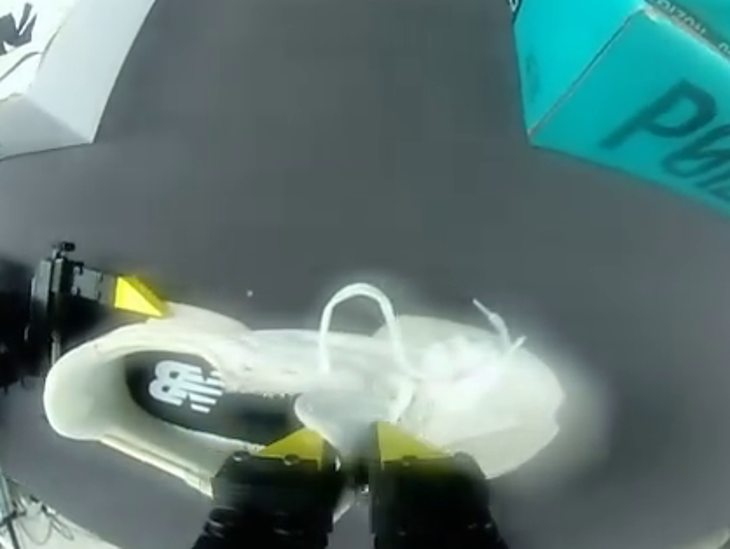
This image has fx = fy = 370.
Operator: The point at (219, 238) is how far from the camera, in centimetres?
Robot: 24.6 centimetres
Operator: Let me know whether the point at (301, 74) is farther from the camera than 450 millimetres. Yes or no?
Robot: no
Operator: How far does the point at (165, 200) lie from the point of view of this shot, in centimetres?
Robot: 25.0 centimetres
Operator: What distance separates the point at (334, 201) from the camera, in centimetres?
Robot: 24.7 centimetres
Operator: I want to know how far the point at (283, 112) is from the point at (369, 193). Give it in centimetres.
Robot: 9.2 centimetres
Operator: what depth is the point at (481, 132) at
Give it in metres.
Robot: 0.251 metres
